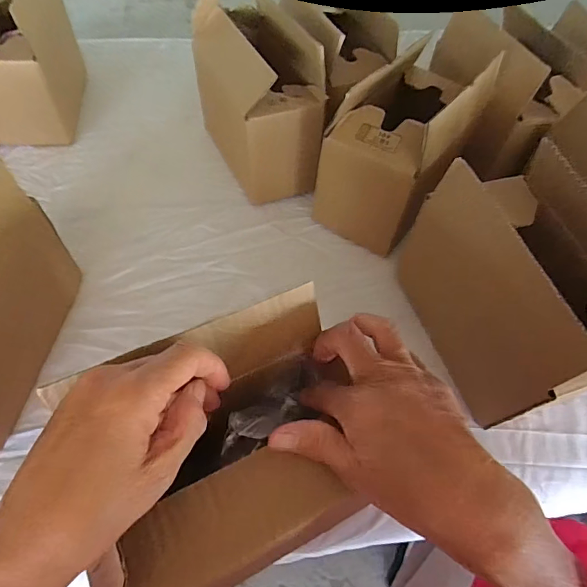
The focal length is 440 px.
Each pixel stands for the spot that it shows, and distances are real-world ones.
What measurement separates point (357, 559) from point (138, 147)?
83.6 centimetres

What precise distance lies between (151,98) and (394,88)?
367mm

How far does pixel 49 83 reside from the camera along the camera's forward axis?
0.52m

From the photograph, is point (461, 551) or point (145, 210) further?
point (145, 210)

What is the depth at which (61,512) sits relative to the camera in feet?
0.57

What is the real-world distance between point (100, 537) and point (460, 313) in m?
0.30

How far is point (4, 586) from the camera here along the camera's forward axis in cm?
16.4

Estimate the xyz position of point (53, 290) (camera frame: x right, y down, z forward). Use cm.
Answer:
(-21.4, -0.3, 39.3)

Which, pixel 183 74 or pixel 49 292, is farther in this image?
pixel 183 74

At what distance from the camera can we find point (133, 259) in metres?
0.47

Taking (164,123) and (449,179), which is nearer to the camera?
(449,179)

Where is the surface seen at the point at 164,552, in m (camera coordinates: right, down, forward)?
(-0.066, 0.133, 0.226)

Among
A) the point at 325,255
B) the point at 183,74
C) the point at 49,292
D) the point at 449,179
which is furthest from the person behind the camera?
the point at 183,74

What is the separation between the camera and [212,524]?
23.4 centimetres

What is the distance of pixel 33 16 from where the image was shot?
0.49m

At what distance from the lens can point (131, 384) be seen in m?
0.20

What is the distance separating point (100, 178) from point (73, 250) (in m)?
0.13

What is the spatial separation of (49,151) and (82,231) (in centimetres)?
16.8

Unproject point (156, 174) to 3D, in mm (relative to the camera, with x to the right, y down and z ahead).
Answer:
(-173, -150, 553)

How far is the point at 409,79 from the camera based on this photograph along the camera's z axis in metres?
0.48

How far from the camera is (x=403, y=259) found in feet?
1.41

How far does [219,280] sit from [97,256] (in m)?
0.13

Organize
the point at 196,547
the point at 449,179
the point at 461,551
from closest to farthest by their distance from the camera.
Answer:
the point at 461,551 → the point at 196,547 → the point at 449,179
